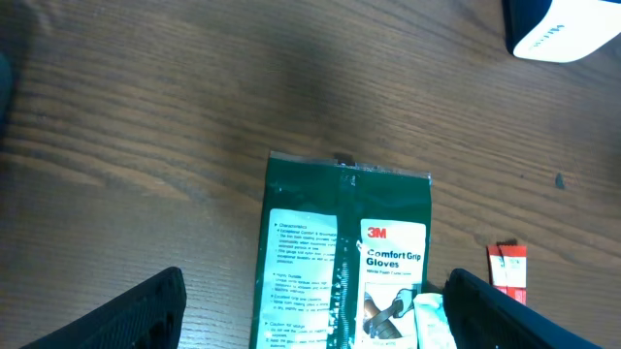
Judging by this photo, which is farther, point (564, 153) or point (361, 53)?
point (564, 153)

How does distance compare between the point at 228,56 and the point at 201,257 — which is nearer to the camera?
the point at 201,257

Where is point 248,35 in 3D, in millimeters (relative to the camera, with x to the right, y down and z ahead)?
(-54, -118, 265)

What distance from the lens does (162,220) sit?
224 millimetres

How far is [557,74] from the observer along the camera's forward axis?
1.092 feet

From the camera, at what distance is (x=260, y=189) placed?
0.243 metres

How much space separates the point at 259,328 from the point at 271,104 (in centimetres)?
16.9

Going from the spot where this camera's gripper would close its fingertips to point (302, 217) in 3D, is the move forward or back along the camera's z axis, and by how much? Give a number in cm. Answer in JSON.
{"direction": "forward", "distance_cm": 13.9}

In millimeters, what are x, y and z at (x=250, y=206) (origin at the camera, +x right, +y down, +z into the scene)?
(-47, 23, 240)

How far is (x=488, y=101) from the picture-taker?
12.07 inches

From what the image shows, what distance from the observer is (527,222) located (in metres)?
0.291

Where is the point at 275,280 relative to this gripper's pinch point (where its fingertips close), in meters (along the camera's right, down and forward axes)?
(-0.026, 0.041, 0.129)

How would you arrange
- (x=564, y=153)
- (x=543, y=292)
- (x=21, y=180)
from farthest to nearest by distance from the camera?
1. (x=564, y=153)
2. (x=543, y=292)
3. (x=21, y=180)

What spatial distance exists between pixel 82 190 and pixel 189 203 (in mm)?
72

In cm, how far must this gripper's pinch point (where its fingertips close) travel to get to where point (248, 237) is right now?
14.8

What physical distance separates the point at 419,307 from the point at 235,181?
0.171m

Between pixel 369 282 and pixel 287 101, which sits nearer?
pixel 369 282

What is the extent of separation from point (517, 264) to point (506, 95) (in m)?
0.163

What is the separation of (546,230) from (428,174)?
131mm

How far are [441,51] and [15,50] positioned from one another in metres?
0.349

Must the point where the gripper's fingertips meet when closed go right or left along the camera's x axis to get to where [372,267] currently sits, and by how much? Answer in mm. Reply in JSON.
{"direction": "right", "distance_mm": 45}

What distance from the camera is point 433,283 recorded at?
260mm

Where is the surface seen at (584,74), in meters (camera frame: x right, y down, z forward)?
(0.298, -0.111, 0.341)

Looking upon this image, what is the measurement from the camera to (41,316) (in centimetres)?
20.0

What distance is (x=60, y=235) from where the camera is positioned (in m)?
0.209

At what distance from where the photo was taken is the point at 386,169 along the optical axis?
0.269m

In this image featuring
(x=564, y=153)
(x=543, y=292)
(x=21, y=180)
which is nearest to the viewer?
(x=21, y=180)
